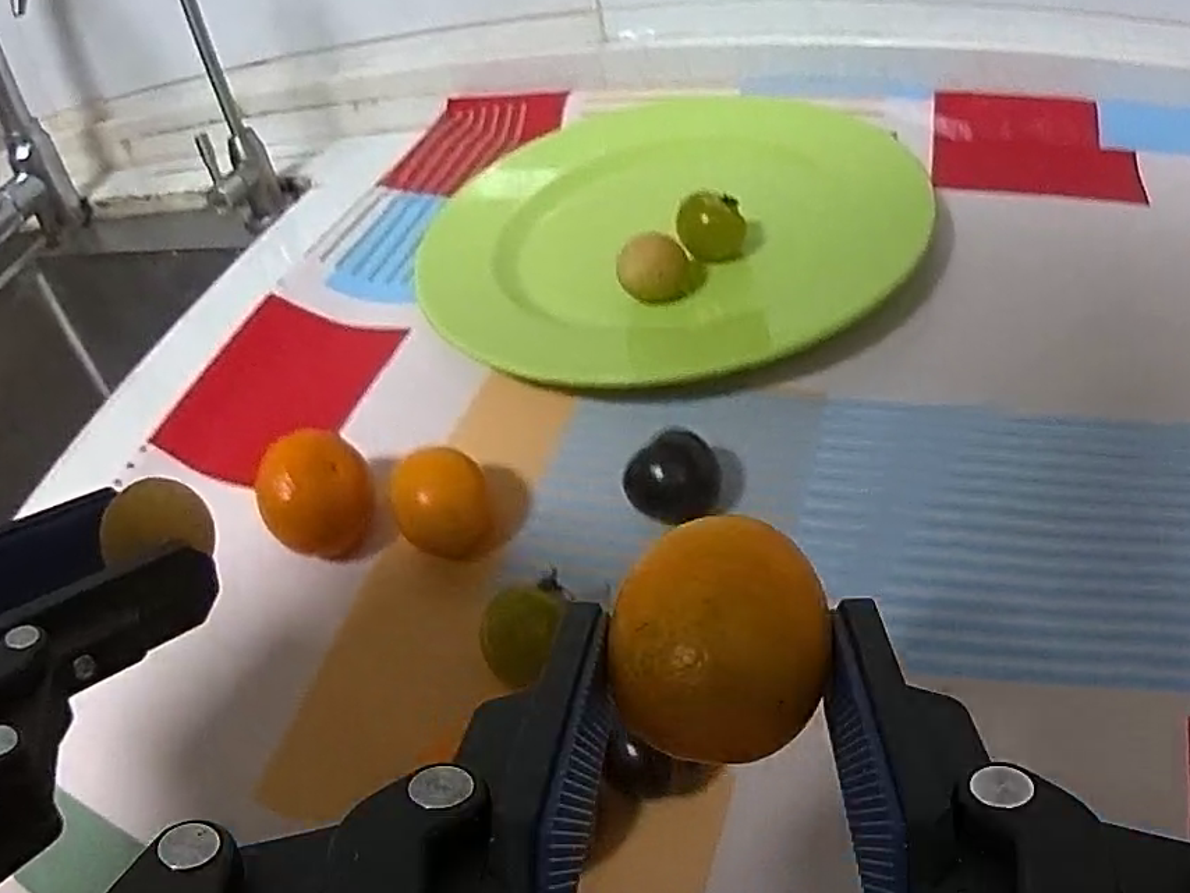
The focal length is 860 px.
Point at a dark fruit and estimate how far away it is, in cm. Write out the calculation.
Location: (670, 482)
Endpoints: (623, 489), (719, 465)
Apparent size = sqrt((719 - 623)^2 + (489 - 465)^2) = 99 px
Actual size ≈ 2.8 cm
Depth = focal length * actual size / apparent size = 860 * 2.8 / 99 = 24.3 cm
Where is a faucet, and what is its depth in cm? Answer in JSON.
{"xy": [244, 180], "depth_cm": 45.5}
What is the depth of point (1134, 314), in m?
0.295
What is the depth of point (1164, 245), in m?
0.325
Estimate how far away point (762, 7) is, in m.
0.426
